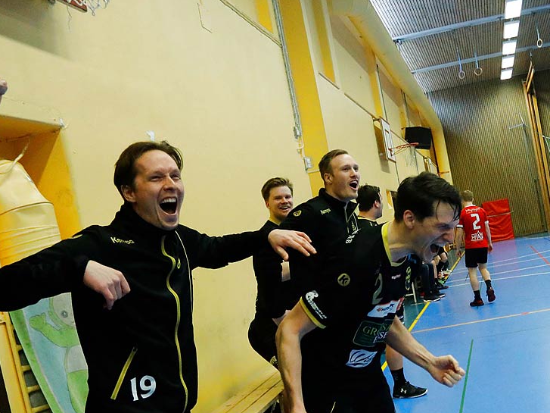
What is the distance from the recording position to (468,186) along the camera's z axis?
27.3 meters

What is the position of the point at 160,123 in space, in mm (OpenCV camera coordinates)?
(-887, -669, 5925)

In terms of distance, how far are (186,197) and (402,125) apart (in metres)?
18.3

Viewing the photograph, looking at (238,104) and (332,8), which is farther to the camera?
(332,8)

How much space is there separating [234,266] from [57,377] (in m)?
2.73

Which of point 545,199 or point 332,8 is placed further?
point 545,199

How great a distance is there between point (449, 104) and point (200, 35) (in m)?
22.9

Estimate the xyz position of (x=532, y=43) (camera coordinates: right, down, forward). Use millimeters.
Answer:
(9305, -5940, 22602)

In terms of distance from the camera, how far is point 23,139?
15.4 ft

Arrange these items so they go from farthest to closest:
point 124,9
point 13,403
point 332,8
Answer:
1. point 332,8
2. point 124,9
3. point 13,403

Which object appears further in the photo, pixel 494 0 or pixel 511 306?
pixel 494 0

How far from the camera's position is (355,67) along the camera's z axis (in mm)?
15864

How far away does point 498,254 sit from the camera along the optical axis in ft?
65.9

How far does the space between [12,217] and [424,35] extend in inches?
714

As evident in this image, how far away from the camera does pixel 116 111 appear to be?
211 inches

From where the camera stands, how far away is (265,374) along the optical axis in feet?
23.1

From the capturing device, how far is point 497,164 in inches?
1066

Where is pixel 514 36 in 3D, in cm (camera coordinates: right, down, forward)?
(801, -571, 2106)

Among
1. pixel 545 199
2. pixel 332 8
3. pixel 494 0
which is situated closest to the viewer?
pixel 332 8

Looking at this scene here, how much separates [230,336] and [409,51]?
17662 mm

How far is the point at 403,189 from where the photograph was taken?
2822 millimetres

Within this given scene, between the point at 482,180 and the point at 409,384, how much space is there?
2265 cm

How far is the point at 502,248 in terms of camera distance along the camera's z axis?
73.6 feet
